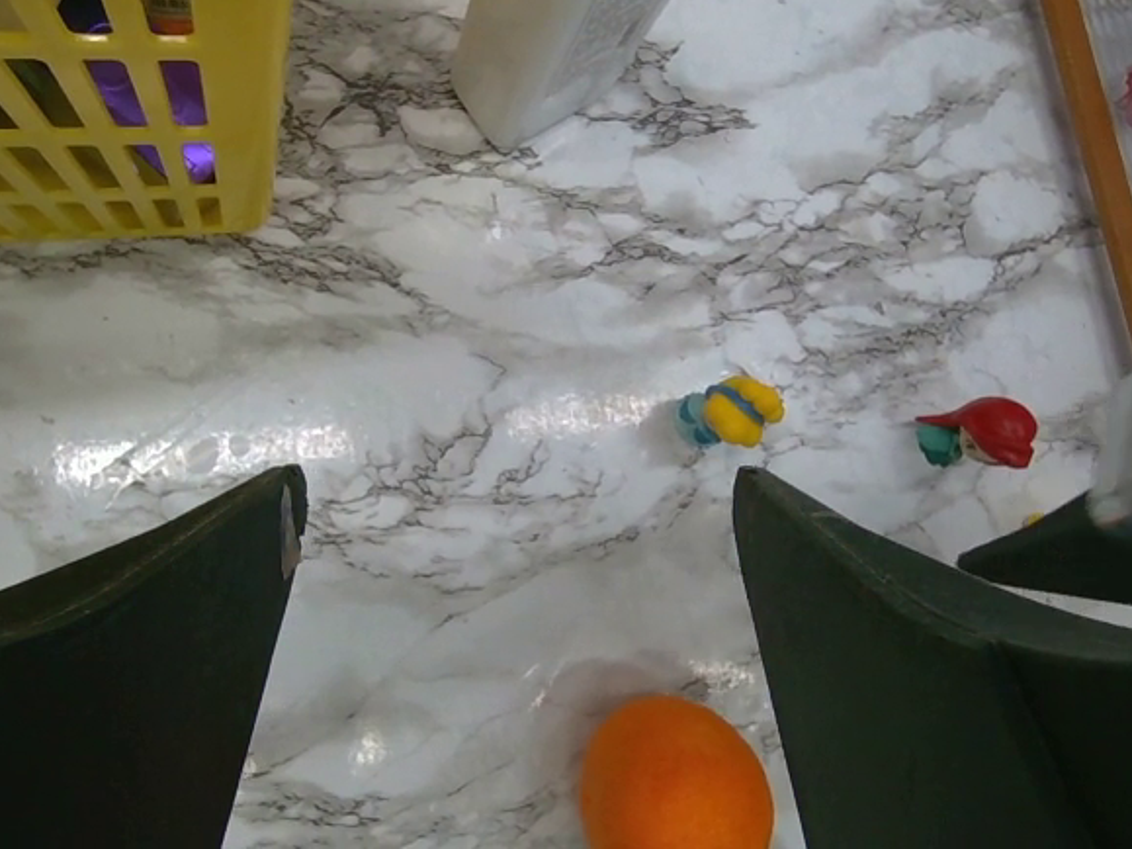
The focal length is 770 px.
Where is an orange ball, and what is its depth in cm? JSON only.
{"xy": [671, 771], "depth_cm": 27.0}
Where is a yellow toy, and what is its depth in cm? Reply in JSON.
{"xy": [732, 413], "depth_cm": 32.3}
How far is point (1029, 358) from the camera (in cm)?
43.0
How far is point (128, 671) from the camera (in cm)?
8.9
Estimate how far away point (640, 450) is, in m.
0.359
